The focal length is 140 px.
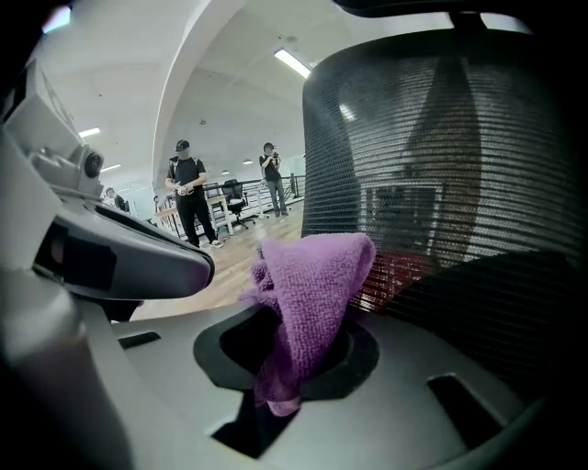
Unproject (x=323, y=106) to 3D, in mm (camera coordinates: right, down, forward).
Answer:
(35, -131, 113)

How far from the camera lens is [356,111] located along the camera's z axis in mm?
88

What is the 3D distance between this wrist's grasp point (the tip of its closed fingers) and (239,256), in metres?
1.750

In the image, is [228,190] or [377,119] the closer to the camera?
[377,119]

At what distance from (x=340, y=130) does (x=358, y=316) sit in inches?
5.50

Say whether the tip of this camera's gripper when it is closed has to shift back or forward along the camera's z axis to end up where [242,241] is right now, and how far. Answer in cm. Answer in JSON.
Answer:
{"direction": "forward", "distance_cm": 205.8}

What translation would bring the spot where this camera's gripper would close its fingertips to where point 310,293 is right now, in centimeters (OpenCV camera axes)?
(1.7, -2.2, -4.1)

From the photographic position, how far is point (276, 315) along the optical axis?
0.079 metres

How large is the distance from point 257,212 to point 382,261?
373.8 cm

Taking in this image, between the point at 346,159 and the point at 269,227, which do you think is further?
the point at 269,227

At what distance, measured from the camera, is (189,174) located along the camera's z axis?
5.091 ft

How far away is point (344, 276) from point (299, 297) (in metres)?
0.027

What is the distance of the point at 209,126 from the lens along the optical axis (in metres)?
3.031

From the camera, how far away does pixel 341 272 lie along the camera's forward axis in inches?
2.76

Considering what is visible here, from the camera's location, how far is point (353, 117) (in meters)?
0.091

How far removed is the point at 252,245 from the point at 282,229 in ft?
2.175

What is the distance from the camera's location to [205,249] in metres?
2.051

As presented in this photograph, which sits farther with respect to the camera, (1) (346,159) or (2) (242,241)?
(2) (242,241)

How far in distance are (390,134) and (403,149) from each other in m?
0.016

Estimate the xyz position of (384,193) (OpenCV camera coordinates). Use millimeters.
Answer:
(59, -24, 75)

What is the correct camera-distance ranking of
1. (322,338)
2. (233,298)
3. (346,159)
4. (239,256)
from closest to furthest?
1. (322,338)
2. (346,159)
3. (233,298)
4. (239,256)

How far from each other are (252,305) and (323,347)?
49 mm

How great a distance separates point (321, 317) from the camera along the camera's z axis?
64mm

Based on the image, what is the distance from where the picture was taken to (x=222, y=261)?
5.352ft

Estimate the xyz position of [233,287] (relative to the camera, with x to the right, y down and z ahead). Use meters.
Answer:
(-0.511, 0.509, 1.147)

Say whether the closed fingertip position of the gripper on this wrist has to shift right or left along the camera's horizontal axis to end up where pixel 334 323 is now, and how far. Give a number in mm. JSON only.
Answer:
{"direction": "right", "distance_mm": 31}

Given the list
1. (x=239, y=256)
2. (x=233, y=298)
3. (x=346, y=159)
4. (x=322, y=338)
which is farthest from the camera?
(x=239, y=256)
